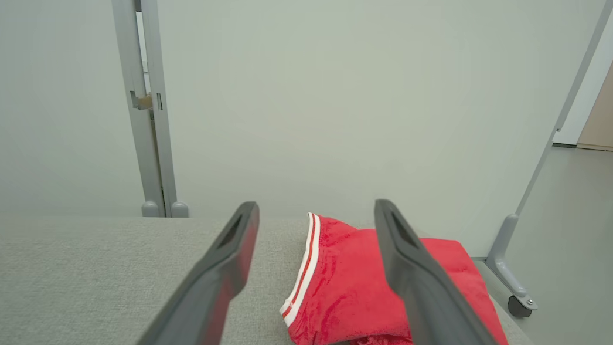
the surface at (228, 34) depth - 59.7 centimetres
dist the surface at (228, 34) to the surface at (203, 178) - 32.9 centimetres
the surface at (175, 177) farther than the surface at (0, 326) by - 47.2 centimetres
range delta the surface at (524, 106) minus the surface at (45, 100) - 13.4 centimetres
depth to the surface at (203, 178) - 71.1 centimetres
